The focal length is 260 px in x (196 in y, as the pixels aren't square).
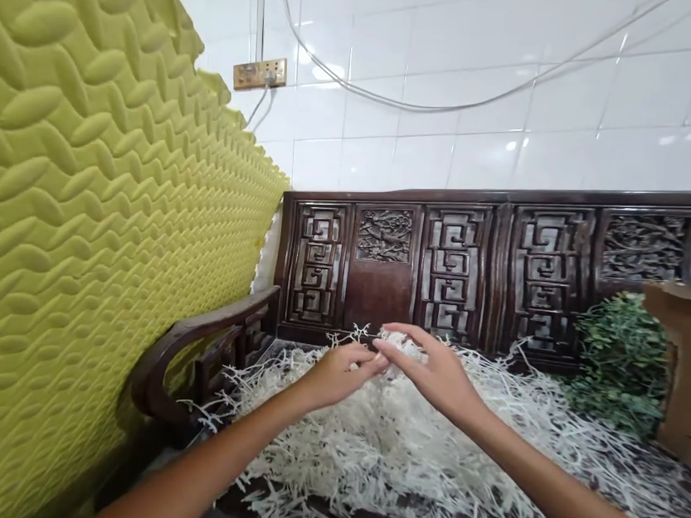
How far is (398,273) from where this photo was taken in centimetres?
80.3

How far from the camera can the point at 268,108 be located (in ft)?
2.459

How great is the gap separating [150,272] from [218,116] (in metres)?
0.224

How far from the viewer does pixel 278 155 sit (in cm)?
78.9

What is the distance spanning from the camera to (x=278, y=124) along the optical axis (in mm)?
762

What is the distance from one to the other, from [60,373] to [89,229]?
167 millimetres

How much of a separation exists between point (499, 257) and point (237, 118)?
30.50 inches

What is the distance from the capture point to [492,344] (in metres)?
0.807

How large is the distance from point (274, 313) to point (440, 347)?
57.3 cm

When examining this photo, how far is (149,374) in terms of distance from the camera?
0.310m

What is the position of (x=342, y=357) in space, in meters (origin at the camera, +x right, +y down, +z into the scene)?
(-0.008, 0.171, 0.356)

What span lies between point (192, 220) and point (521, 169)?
2.771ft

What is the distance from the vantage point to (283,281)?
32.07 inches

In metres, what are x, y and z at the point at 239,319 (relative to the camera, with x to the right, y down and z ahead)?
(-0.242, 0.184, 0.565)

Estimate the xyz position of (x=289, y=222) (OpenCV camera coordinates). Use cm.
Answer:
(-18.3, -15.7, 81.1)

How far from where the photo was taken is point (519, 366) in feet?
2.595

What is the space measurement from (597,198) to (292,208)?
30.78 inches

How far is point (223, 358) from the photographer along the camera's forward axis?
21.20 inches
